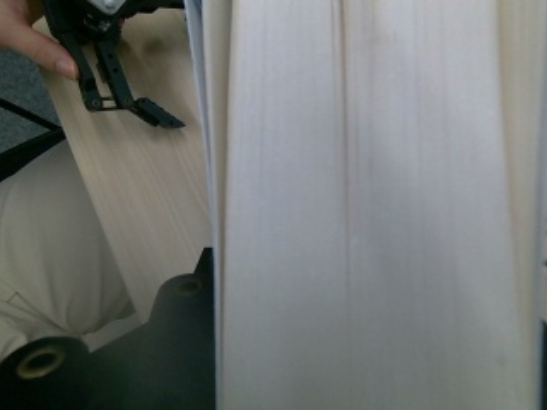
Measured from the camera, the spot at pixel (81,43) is 10.8 inches away.
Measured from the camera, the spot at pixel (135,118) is 13.1 inches away.
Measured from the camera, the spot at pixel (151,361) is 2.4 inches away.
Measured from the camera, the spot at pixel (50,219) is 15.6 inches away.
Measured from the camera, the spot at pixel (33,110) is 43.6 inches away.
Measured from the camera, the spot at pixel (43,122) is 22.0 inches away.
